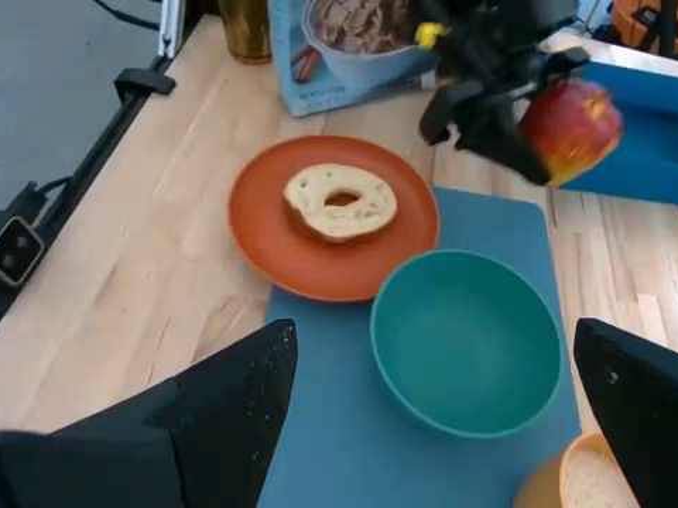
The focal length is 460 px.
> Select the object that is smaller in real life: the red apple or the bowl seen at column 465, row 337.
The red apple.
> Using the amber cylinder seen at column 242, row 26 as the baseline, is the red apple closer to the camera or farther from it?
Closer.
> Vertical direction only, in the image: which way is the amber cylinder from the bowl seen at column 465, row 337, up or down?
Up.
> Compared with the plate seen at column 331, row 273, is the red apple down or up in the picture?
Up.
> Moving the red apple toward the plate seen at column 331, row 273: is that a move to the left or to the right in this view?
Left.
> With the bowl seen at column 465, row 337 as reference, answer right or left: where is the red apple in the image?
Right.
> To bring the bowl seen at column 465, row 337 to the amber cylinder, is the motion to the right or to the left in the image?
Left.
